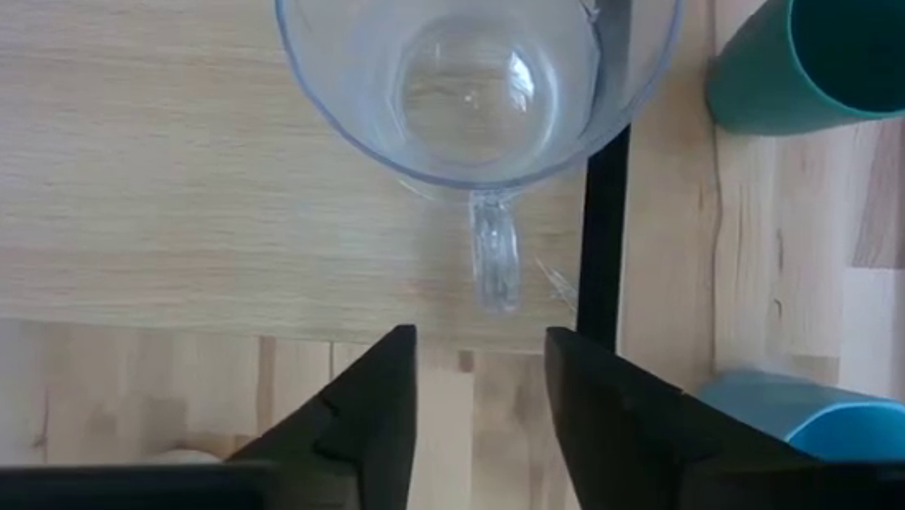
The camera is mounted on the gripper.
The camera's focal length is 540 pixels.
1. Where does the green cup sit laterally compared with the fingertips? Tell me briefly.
Probably 197 millimetres right.
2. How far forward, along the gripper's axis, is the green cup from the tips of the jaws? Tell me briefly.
196 millimetres forward.
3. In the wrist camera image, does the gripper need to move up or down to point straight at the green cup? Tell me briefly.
Looks like up.
